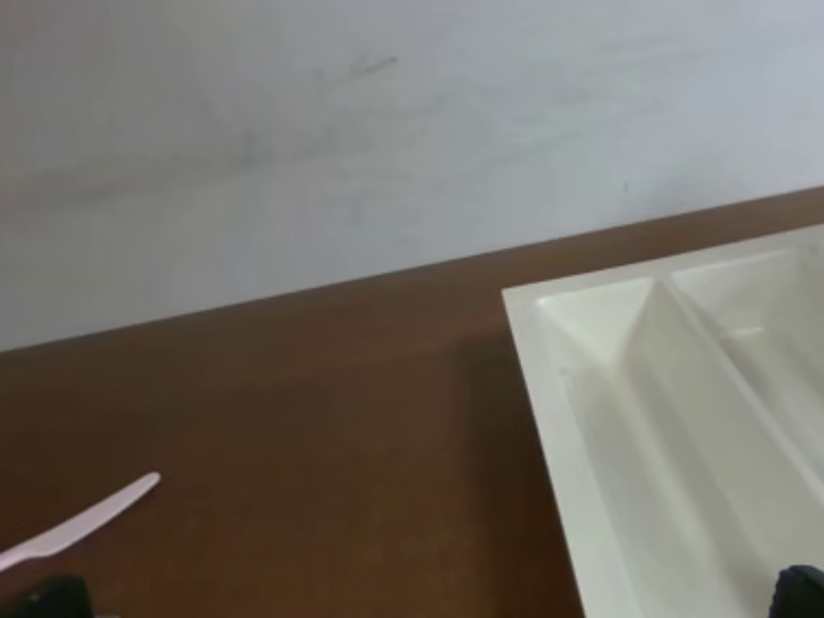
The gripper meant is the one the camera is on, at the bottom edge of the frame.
Question: How much left-right adjustment before the fingers are lined up with the white plastic five-compartment cutlery tray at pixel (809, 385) (meters)? Answer in a sentence.
Answer: The off-center distance of the white plastic five-compartment cutlery tray from the gripper centerline is 0.198 meters to the right.

Question: What's the distance to the white plastic five-compartment cutlery tray from the camera position (meters)? Answer in a sentence.
Answer: In this image, the depth of the white plastic five-compartment cutlery tray is roughly 0.378 meters.

